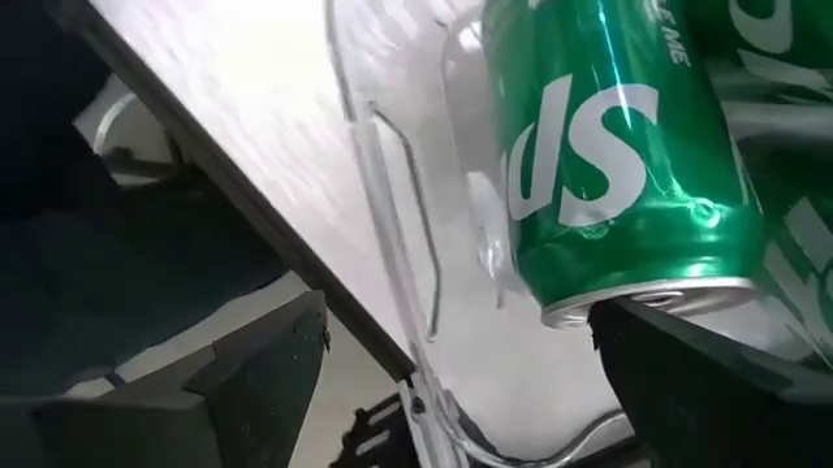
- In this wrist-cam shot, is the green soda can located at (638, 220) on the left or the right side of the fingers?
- Looks like right.
